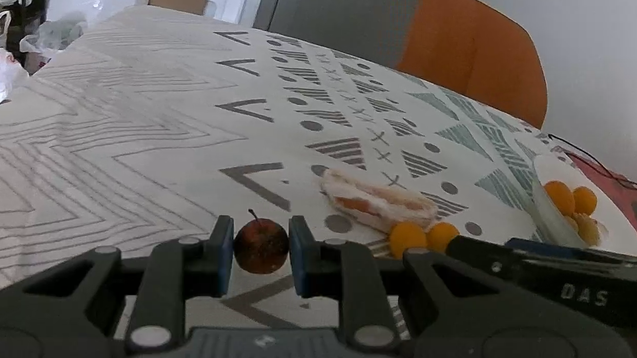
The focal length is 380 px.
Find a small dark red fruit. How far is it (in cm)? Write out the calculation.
Position in the image: (262, 241)
Endpoints: (261, 218), (261, 274)
Size in pixels = 274 − 218 = 56 px
True size ≈ 2.1 cm
Depth = focal length × true size ÷ size in pixels = 380 × 2.1 ÷ 56 = 14.2 cm
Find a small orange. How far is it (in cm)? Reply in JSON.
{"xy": [408, 235], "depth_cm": 20.9}
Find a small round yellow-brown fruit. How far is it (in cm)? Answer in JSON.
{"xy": [442, 232], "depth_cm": 21.7}
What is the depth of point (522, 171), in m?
0.38
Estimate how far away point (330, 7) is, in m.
1.64
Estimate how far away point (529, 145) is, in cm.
47.4
